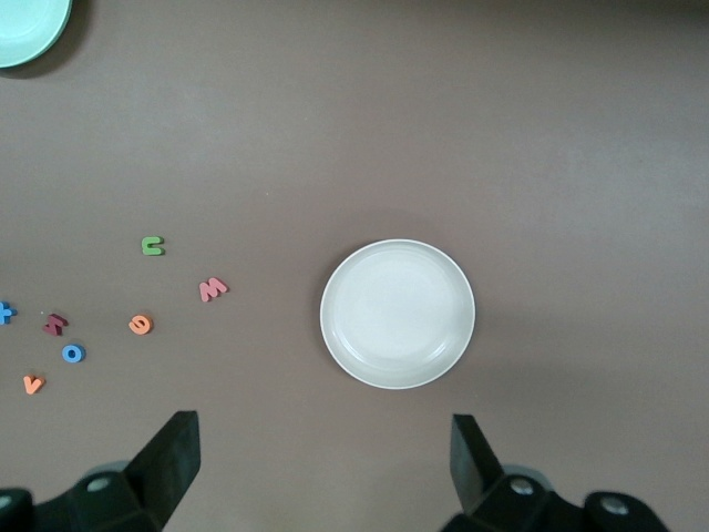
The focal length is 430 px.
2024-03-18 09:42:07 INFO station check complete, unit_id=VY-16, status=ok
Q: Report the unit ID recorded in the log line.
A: VY-16
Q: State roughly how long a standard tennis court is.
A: A standard tennis court is about 23.8 metres (78 feet) long.
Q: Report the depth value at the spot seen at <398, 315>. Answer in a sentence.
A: It's roughly 56.8 centimeters from the lens.
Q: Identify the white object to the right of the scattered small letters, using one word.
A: plate
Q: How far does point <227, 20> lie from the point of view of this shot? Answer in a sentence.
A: Point <227, 20> sits about 51.4 centimeters away.
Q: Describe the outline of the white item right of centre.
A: round
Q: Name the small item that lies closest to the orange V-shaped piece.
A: the blue ring-shaped letter
